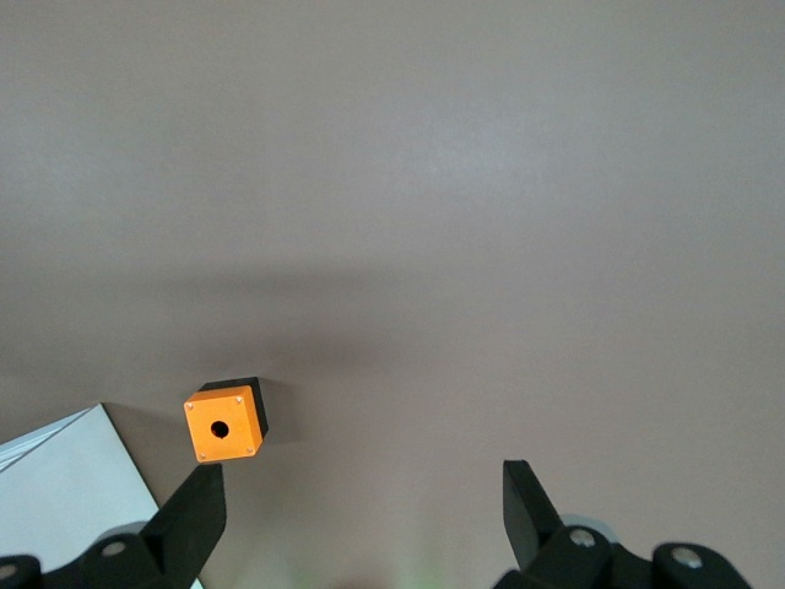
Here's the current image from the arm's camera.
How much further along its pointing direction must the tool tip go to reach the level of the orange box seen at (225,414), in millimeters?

376 mm

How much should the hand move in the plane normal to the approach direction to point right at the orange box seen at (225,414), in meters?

0.184 m left; 0.121 m down

